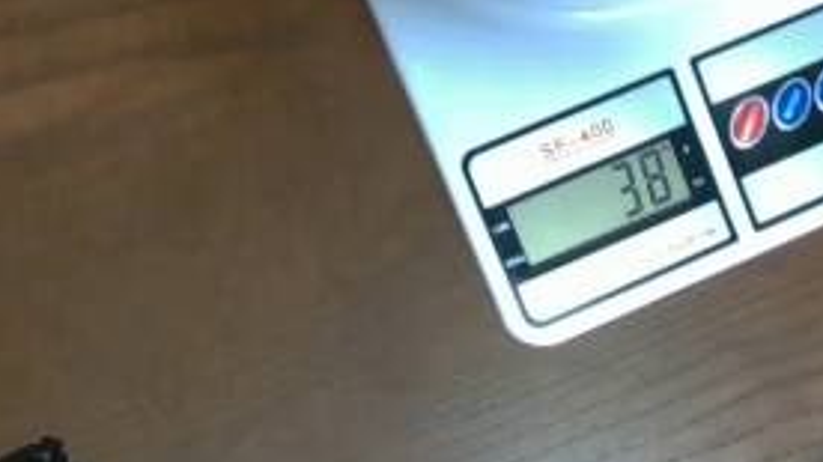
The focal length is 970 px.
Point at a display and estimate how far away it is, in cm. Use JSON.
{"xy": [630, 186], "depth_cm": 28.6}
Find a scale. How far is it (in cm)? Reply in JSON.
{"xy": [672, 70], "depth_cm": 28.5}
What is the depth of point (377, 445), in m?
0.29
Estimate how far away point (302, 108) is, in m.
0.29
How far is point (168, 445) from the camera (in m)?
0.28
